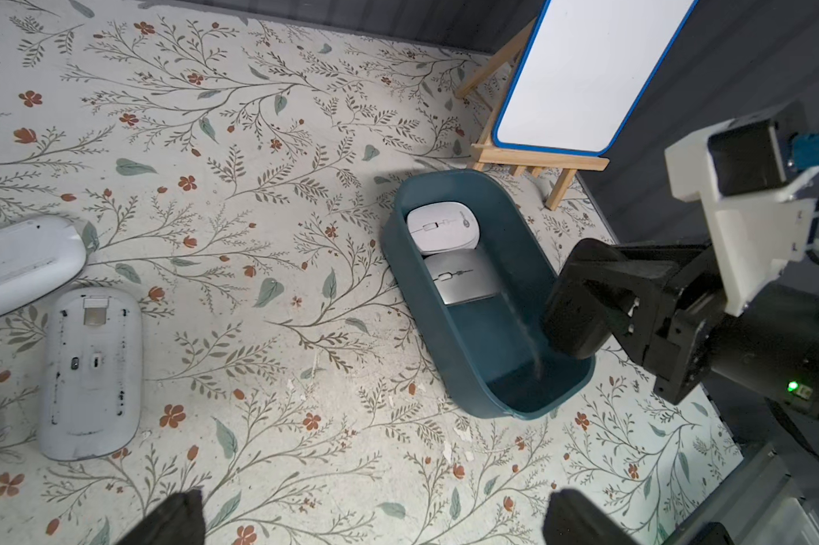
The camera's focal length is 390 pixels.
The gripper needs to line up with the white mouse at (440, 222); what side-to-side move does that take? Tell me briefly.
About 0.079 metres right, I think.

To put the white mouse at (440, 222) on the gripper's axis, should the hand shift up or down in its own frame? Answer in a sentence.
The gripper should go down.

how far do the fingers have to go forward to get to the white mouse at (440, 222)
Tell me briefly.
About 0.351 metres along the axis.

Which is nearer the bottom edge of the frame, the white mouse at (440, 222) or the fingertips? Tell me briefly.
The fingertips are nearer the bottom of the frame than the white mouse at (440, 222).

